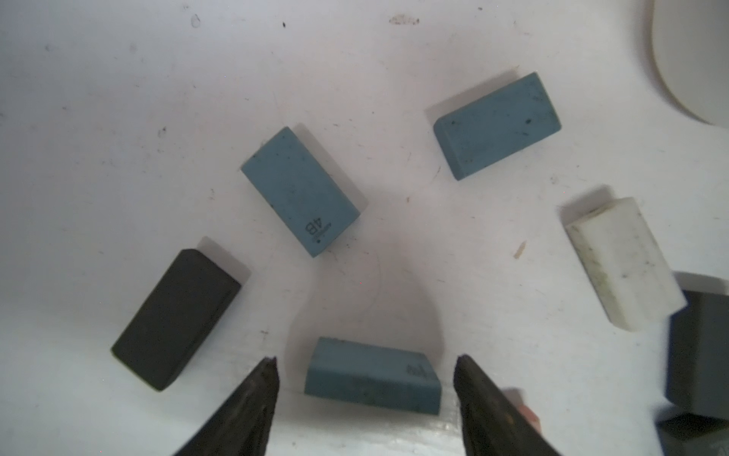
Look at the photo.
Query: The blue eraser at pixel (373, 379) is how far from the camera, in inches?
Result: 3.3 inches
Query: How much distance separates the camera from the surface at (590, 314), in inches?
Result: 4.2 inches
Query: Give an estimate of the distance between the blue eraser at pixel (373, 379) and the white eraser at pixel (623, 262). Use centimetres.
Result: 10.5 centimetres
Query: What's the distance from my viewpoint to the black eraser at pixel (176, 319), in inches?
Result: 3.8 inches
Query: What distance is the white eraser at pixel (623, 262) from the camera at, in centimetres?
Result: 9.9 centimetres
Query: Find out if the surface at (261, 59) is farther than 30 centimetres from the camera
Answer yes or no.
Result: no
